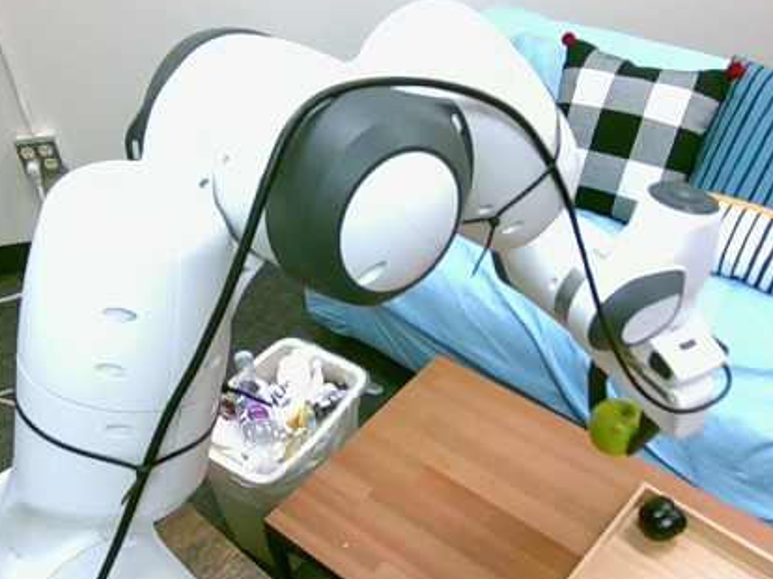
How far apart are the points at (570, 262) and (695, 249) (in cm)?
11.7
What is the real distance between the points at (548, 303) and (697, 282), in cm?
14.9
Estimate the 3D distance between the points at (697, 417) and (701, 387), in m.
0.039
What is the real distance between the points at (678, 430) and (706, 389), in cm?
5.3
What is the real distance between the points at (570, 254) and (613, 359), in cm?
21.3
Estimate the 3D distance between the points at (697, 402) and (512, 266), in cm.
24.5
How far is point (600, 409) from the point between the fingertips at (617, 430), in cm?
3.4
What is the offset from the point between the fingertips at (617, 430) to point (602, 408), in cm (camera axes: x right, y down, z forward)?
-1.5, -2.8, 1.4
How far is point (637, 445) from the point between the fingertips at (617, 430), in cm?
4.8
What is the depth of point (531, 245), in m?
0.717
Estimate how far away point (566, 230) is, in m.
0.707
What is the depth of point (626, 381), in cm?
85.1
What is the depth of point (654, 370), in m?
0.780
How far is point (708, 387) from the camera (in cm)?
76.9
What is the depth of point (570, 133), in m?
0.492
